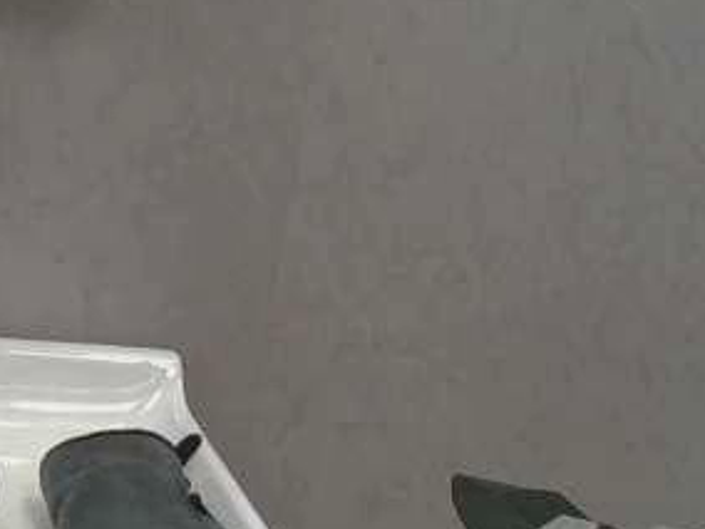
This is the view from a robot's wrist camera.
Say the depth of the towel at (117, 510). roughly 54.2cm
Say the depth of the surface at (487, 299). roughly 92.4cm
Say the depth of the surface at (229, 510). roughly 59.6cm
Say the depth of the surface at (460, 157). roughly 87.8cm
